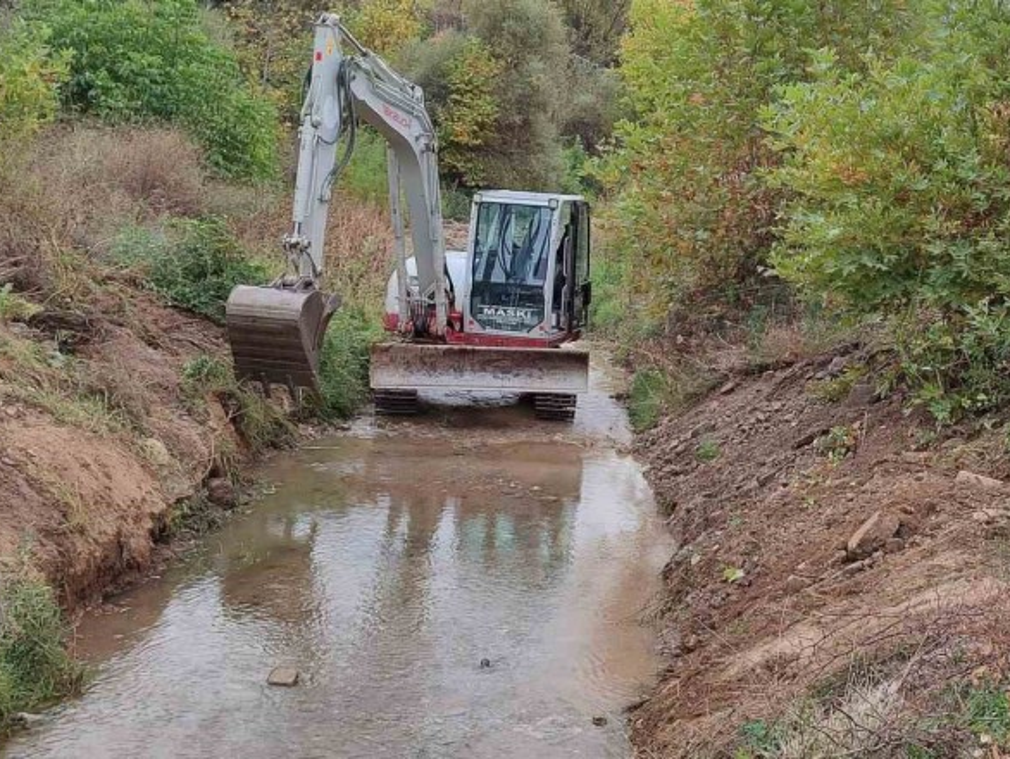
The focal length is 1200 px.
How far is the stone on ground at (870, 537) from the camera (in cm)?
704.3
